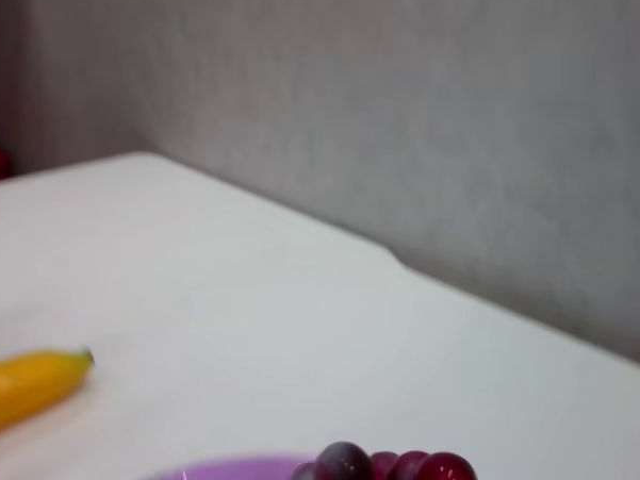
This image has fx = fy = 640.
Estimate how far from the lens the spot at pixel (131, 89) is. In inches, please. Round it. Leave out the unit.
38
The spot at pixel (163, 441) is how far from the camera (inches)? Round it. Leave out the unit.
17
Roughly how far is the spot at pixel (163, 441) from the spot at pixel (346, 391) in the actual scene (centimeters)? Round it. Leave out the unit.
14
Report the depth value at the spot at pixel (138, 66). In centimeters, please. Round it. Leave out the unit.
93
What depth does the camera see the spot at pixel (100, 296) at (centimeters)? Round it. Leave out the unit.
58
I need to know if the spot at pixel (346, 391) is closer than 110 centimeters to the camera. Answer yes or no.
yes
